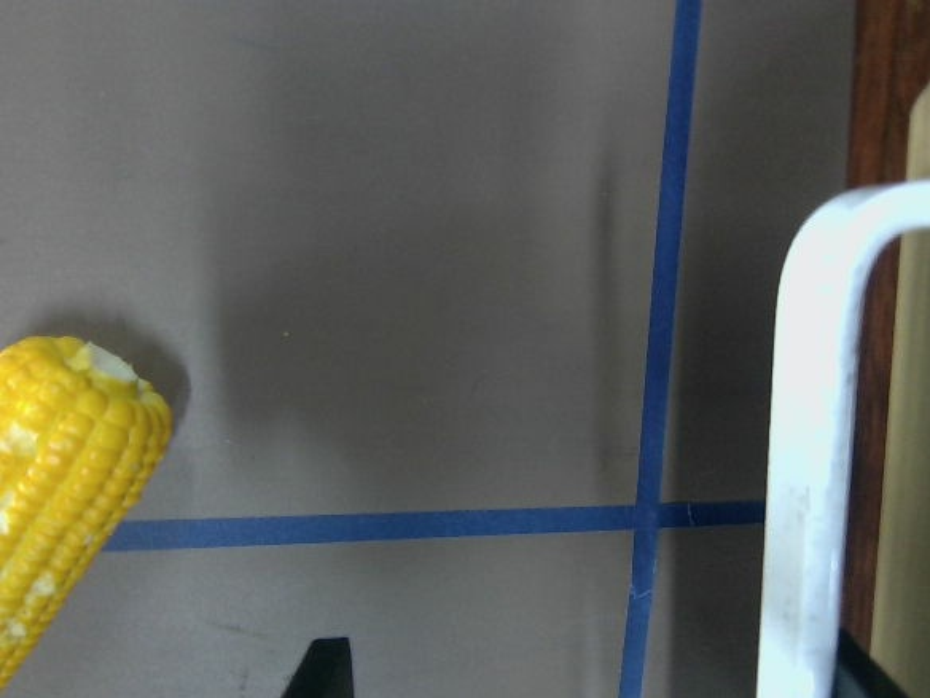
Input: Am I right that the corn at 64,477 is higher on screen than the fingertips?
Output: Yes.
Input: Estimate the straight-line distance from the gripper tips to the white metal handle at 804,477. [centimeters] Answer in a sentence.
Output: The Euclidean distance from the gripper fingertips to the white metal handle at 804,477 is 6.8 cm.
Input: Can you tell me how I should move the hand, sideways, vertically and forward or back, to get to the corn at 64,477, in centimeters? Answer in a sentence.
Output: To land the fingertips on the corn at 64,477, translate the gripper 12.5 cm to the left, 3.2 cm up and 2.6 cm forward.
